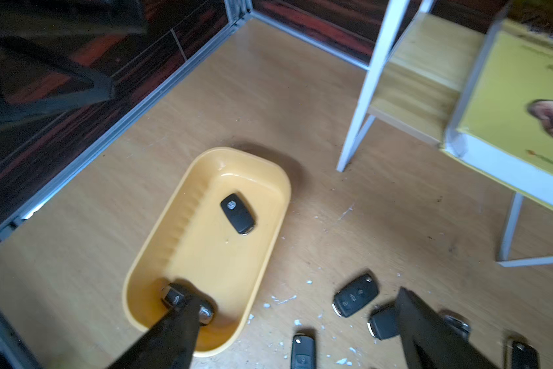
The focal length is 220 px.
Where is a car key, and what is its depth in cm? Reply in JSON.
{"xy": [238, 212], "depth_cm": 36.6}
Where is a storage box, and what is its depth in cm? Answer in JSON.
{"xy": [178, 229], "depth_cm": 35.5}
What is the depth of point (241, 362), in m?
0.30
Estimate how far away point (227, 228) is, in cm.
37.5
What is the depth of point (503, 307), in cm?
32.5
